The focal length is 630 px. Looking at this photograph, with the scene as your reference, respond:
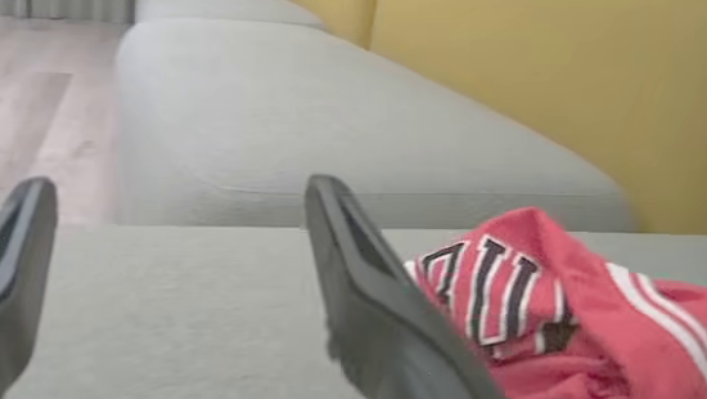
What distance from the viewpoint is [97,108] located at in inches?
73.09

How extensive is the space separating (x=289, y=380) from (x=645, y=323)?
0.145 m

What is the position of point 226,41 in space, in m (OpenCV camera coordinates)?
(-0.241, -0.308, 1.197)

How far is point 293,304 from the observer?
0.371m

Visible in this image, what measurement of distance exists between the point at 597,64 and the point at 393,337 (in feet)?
3.147

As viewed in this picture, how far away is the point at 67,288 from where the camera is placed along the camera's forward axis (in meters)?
0.342

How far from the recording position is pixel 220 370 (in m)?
0.303

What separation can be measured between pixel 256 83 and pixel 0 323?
882 millimetres

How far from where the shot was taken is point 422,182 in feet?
2.384

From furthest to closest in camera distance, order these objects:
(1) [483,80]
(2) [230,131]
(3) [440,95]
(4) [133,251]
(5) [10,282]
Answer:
(1) [483,80], (3) [440,95], (2) [230,131], (4) [133,251], (5) [10,282]

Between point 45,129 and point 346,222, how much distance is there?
173.7cm

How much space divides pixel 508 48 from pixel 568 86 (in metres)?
0.175

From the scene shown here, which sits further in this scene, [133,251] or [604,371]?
[133,251]

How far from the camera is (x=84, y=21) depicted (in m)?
3.332

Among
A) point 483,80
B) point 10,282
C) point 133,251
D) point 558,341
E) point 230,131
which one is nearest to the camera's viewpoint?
point 10,282

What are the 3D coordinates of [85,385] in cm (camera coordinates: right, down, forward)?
(-12.0, 8.6, 27.3)

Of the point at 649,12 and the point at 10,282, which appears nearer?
the point at 10,282

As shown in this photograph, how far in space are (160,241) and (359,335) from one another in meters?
0.367

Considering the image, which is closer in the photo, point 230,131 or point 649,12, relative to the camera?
point 230,131

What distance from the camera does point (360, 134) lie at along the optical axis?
0.781 metres

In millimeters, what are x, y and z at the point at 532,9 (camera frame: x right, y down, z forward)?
(280, -308, 1096)

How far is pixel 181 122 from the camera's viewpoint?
0.778 m

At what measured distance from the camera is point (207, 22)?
1395 millimetres
